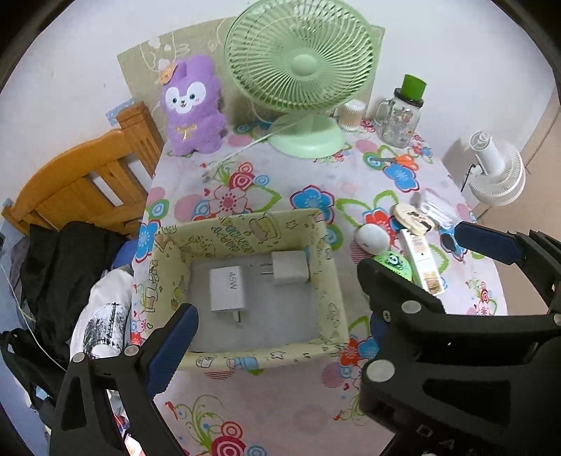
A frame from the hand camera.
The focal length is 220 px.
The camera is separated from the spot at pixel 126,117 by 32.4 cm.
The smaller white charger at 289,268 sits 27.0 cm from the camera.
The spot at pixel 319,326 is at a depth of 24.1 cm.
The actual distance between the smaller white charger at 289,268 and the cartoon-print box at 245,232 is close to 7.2 cm.
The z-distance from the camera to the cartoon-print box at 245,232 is 24.8 cm.
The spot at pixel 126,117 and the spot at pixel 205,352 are 50.2 cm apart.
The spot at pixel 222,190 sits 37.3 cm from the camera.
